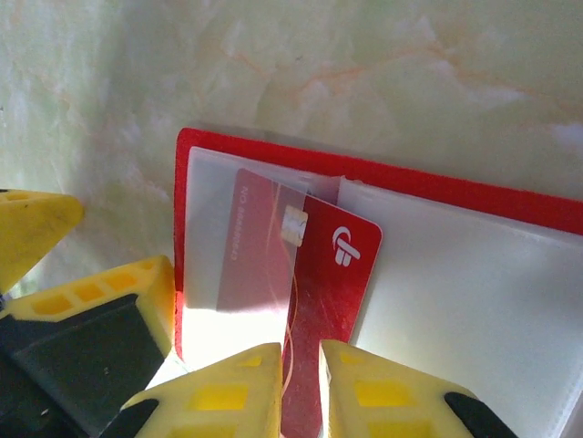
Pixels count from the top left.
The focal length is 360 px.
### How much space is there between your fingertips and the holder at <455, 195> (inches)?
around 2.2 in

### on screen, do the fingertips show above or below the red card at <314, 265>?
below

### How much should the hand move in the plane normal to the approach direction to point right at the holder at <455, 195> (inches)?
right: 1.5 in, up: 1.6 in

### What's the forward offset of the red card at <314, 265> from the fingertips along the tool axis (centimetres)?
around 2.3 cm

